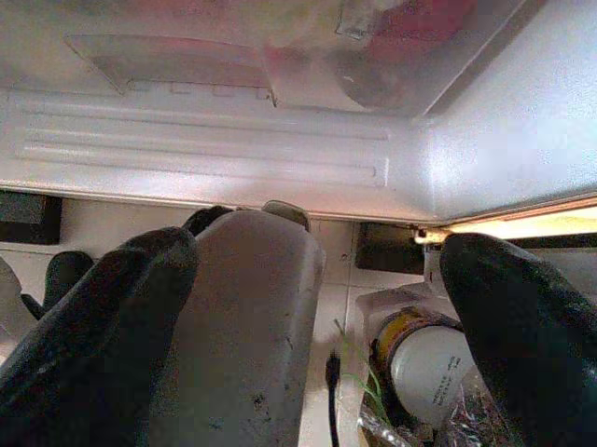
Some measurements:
Q: Distance of the surface at 32,136 from the lens in inches? Answer in JSON.
A: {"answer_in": 17.9}
Q: How far apart, point to point, are the surface at 32,136 and the surface at 137,81 in inches? Answer in JSON.
A: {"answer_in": 5.8}
Q: What distance separates the surface at 6,235 from the camera in inches? Answer in JSON.
A: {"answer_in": 21.5}
Q: For this image, determine the depth of the surface at 340,318. I need it in inches. Answer in JSON.
A: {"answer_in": 22.5}
Q: Give the depth of the surface at 393,123 relative to the camera. I need it in inches. Answer in JSON.
A: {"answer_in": 16.6}
